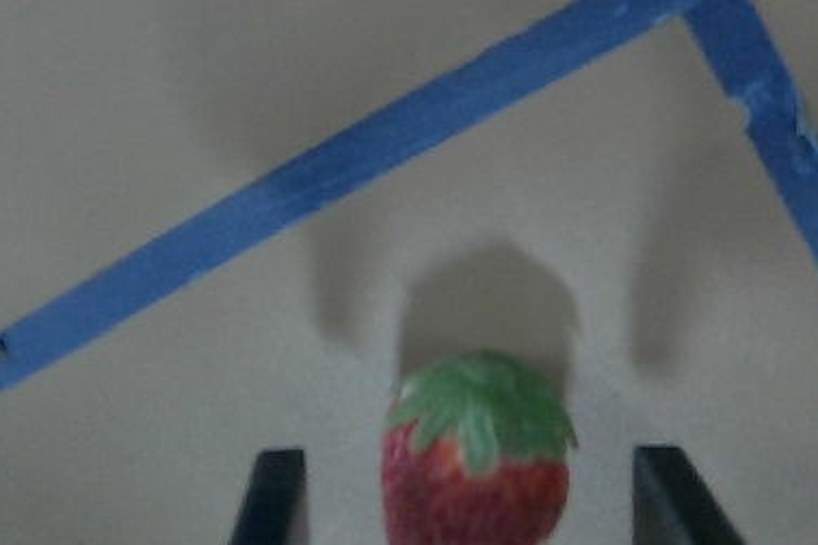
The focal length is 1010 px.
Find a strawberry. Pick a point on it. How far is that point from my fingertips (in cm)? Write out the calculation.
Where the fingertips would meet: pixel (469, 503), depth ≈ 16.0 cm
Strawberry: pixel (479, 429), depth ≈ 15.7 cm
Ahead = object depth - fingertip depth = 15.7 - 16.0 = -0.3 cm
Right of the fingertips ≈ 0.1 cm
Down from the fingertips ≈ -1.3 cm
Straight-line distance = √(ahead² + right² + down²) = √((-0.3)² + 0.1² + (-1.3)²) = 1.3 cm
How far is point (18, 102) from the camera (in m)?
0.17
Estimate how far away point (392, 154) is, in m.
0.17
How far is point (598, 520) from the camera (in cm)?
18.0
